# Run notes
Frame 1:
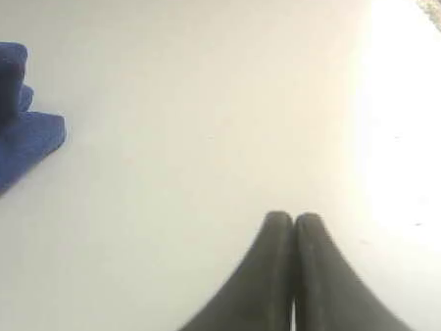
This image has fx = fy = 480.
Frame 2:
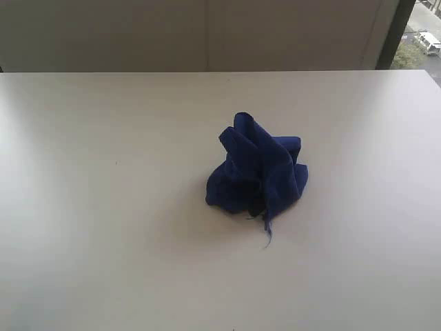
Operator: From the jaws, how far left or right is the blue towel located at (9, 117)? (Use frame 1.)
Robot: Left by 19.6 cm.
